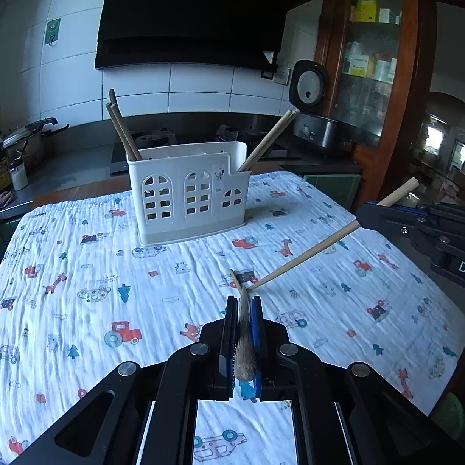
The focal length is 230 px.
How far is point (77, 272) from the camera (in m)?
0.29
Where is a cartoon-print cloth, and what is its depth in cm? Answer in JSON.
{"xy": [91, 288], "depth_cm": 26.9}
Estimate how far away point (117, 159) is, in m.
0.70
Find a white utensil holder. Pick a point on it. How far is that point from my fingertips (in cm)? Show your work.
Where the fingertips would meet: pixel (244, 305), depth: about 13.1 cm
White utensil holder: pixel (185, 189), depth: about 32.8 cm
Forward = object depth - fingertip depth = 32.8 - 13.1 = 19.7 cm
Right of the fingertips: about -8.6 cm
Down from the fingertips: about -11.5 cm
Total distance = sqrt(forward^2 + right^2 + down^2) = sqrt(19.7^2 + (-8.6)^2 + (-11.5)^2) = 24.4 cm
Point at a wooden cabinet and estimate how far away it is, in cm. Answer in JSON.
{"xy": [375, 76], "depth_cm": 85.5}
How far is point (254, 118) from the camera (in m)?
1.18
